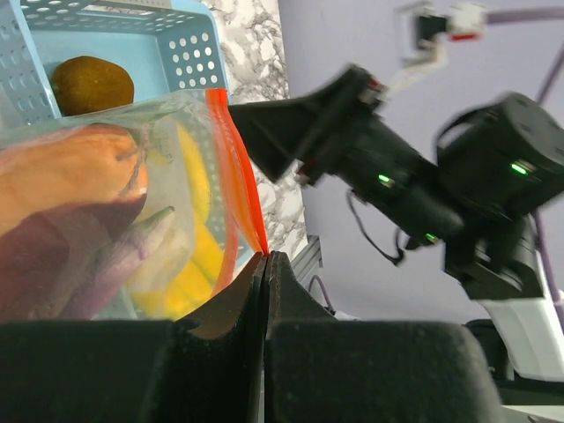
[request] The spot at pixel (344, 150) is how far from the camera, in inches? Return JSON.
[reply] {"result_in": 9.5}
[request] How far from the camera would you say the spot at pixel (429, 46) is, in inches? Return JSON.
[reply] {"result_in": 9.2}
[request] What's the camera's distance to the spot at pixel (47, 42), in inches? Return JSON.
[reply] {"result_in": 11.9}
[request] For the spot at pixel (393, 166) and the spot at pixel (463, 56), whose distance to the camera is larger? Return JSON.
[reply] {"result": "spot at pixel (463, 56)"}
